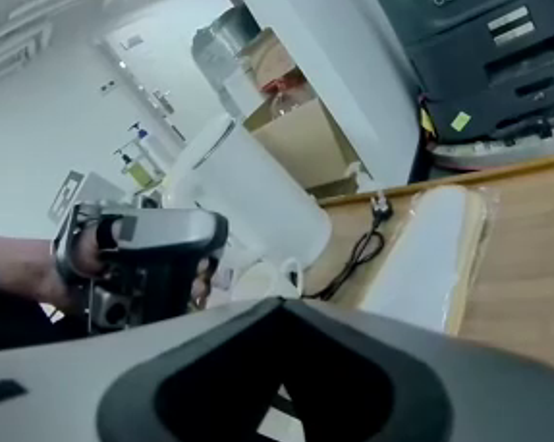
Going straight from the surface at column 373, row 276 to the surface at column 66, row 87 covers two thousand nine hundred four millimetres.
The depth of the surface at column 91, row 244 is two hundred twenty-seven millimetres.
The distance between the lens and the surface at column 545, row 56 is four hundred seventy-two millimetres.
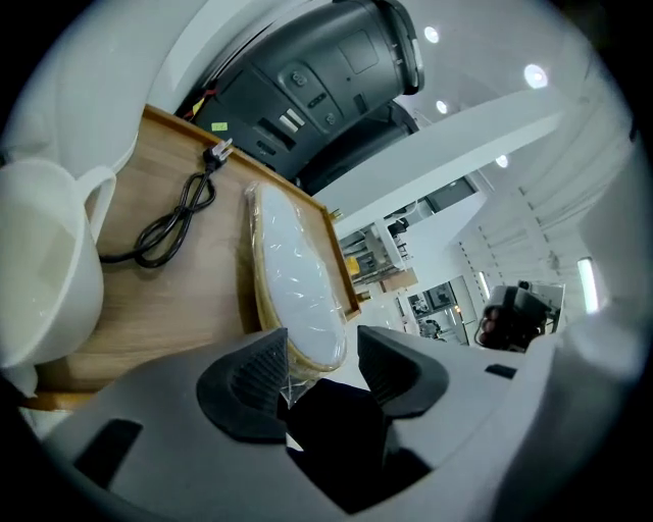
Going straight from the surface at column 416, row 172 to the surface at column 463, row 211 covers four thousand two hundred eighty-one millimetres.
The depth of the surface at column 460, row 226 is three thousand two hundred seventy-three millimetres.
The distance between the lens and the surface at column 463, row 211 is three thousand one hundred ninety-seven millimetres.
